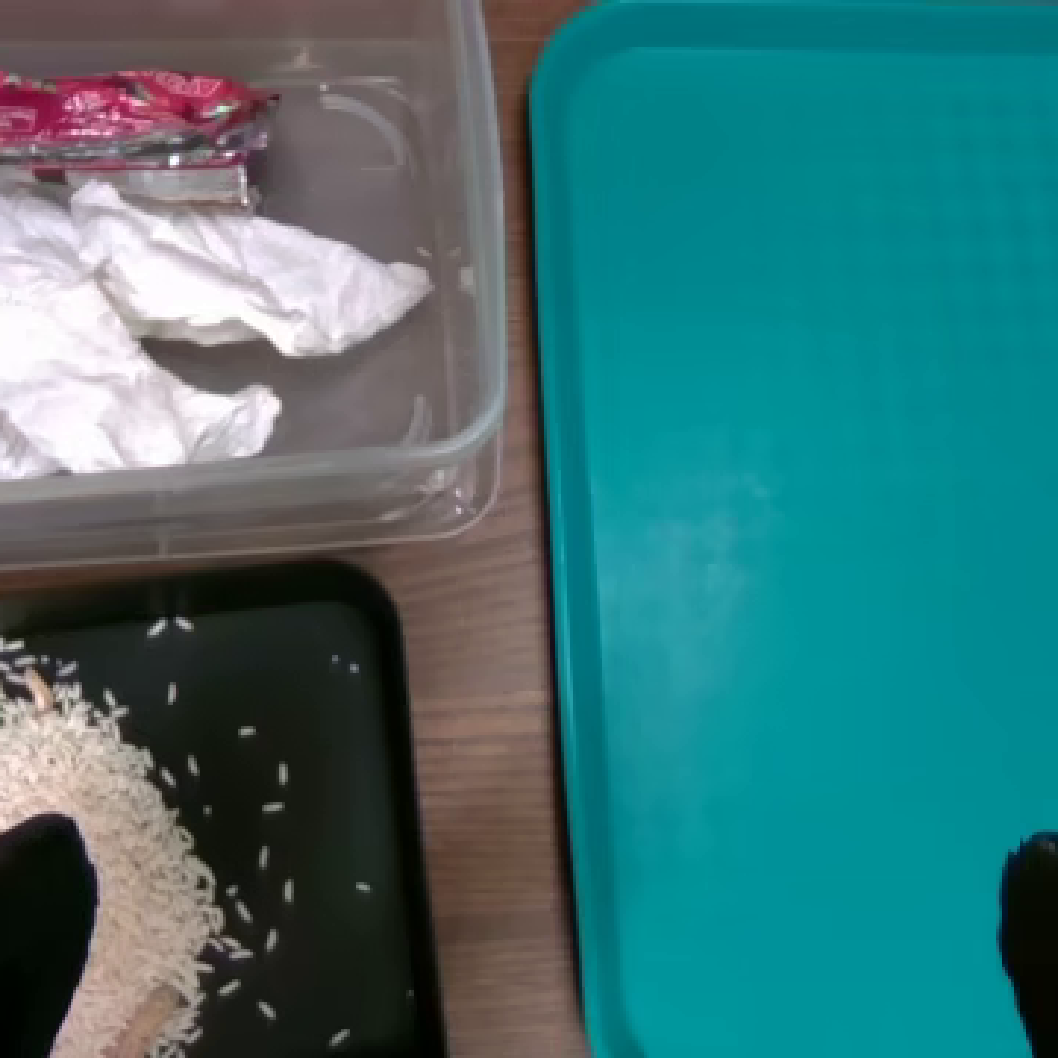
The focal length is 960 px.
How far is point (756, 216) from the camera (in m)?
0.37
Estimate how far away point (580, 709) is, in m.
0.33
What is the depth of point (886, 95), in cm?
38.7
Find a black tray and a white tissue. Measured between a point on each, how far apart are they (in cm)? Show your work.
Black tray: pixel (286, 665), depth ≈ 32.3 cm
White tissue: pixel (218, 277), depth ≈ 29.9 cm
Gap across the image ≈ 12.6 cm
Depth gap = 32.3 − 29.9 = 2.4 cm
Straight-line distance = √(gap across the image² + depth gap²) = √(12.6² + 2.4²) = 12.8 cm
